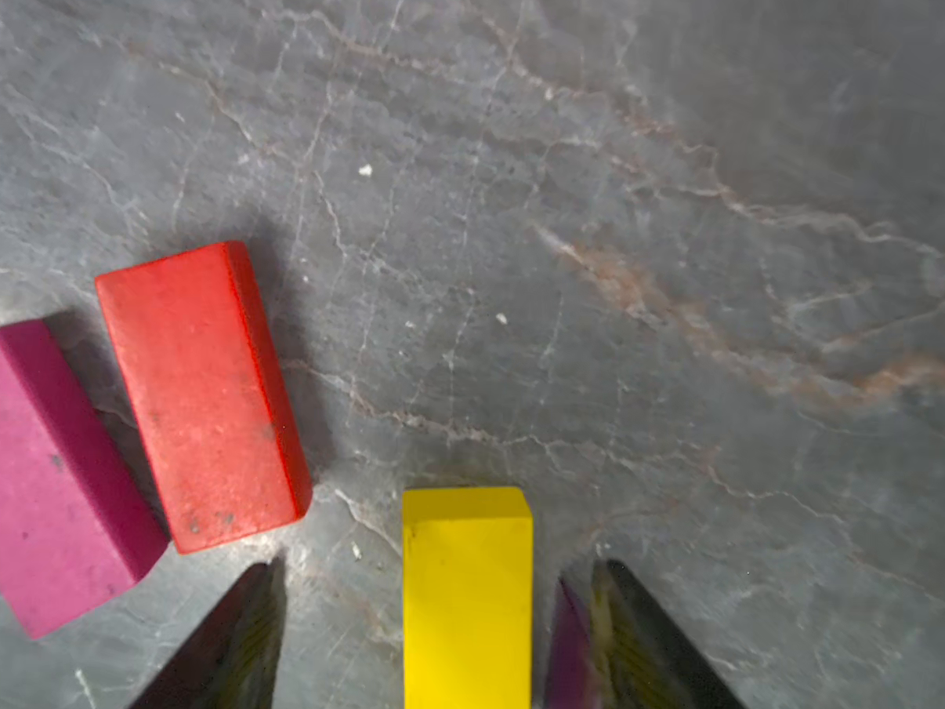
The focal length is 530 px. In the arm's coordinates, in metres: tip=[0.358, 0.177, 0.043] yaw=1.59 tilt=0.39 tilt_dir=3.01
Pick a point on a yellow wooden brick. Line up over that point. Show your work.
Yellow wooden brick: pixel (470, 536)
Where the gripper would land: (434, 520)
Gap right in the picture ≈ 0.009 m
Gap up in the picture ≈ -0.004 m
Picture right, in the arm's axes = (cos(yaw), sin(yaw)) = (cos(1.59), sin(1.59)) = (-0.019, 1.000)
Picture up, in the arm's axes = (-sin(yaw), cos(yaw)) = (-1.000, -0.019)
Move = gap right · picture right + gap up · picture up = 0.009 · (-0.019, 1.000) + (-0.004) · (-1.000, -0.019) = (0.004, 0.009) m
New position = tip + move = (0.358, 0.177) + (0.004, 0.009) = (0.362, 0.186) m
Distance to move = √(0.004² + 0.009²) = 0.010 m
Lined up before moving (within 0.02 m)? 0.010 < 0.02, so yes
